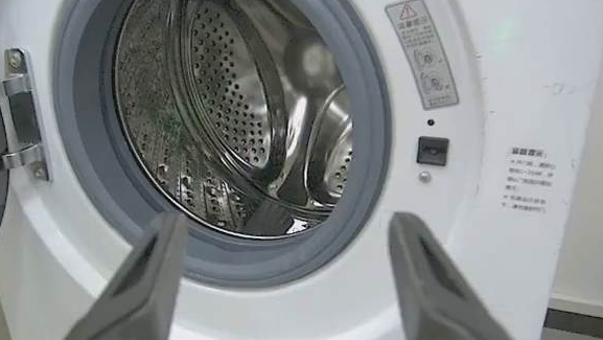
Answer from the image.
The z-distance from the camera to point (474, 96) is 37.3 centimeters.
The z-distance from the camera to point (298, 48) is 79.9 centimeters.
The z-distance from the camera to point (578, 138) is 34.8 centimeters.
The z-distance from the camera to point (516, 243) is 38.4 centimeters.
The z-distance from the camera to point (446, 208) is 41.2 centimeters.
The z-distance from the camera to point (375, 117) is 40.7 centimeters.
Measured point to point, point (446, 208) and point (578, 138) are 10.6 centimeters apart.
The depth of point (112, 17) is 48.7 centimeters.
